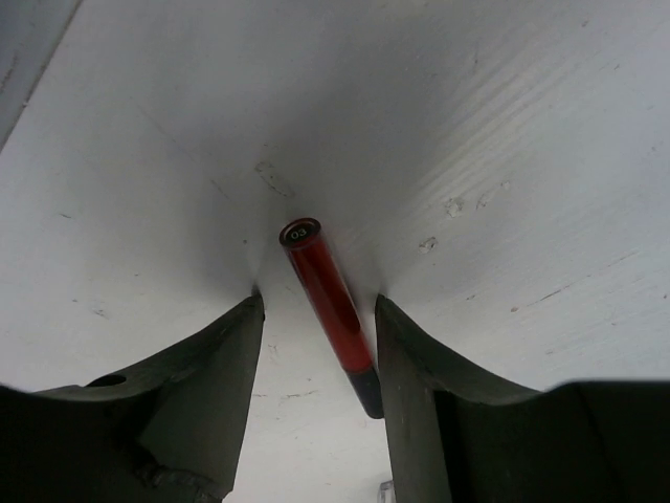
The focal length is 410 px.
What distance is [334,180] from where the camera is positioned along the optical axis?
0.111 metres

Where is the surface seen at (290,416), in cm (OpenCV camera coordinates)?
(-2.2, 7.9, 20.4)

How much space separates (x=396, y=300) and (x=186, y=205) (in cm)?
7.6

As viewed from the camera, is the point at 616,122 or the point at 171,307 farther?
the point at 171,307

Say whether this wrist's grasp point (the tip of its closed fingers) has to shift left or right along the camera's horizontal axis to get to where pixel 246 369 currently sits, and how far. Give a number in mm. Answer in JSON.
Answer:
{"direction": "left", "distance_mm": 20}

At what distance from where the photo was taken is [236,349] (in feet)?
0.351

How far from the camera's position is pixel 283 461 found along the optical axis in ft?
0.799

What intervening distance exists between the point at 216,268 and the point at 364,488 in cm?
21.4

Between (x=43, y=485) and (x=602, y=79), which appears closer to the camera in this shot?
(x=43, y=485)

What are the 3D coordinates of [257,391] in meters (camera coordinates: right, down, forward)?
(-0.036, 0.061, 0.188)

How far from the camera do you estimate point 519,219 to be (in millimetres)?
120

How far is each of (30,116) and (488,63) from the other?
0.110 meters

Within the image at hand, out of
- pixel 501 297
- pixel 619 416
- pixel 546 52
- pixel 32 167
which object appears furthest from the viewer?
pixel 501 297

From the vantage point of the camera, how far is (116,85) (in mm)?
94

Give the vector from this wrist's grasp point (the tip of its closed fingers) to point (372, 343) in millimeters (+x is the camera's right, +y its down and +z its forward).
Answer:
(21, 17, 11)

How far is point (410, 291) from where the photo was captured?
0.464 feet

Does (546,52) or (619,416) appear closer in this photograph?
(619,416)

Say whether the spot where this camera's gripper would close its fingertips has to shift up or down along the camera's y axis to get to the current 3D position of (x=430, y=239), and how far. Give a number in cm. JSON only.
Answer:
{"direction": "up", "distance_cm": 2.2}

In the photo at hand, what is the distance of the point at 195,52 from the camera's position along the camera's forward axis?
3.52 inches

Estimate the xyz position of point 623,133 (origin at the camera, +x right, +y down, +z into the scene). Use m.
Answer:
(0.072, -0.031, 0.101)

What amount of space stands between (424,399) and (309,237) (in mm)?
62

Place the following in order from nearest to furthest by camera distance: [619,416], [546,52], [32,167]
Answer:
[619,416] < [546,52] < [32,167]

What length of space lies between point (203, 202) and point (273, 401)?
0.115 meters

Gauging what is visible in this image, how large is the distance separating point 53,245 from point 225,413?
0.267ft

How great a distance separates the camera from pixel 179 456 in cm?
7.0

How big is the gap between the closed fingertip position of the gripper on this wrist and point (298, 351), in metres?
0.028

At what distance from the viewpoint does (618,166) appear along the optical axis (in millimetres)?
107
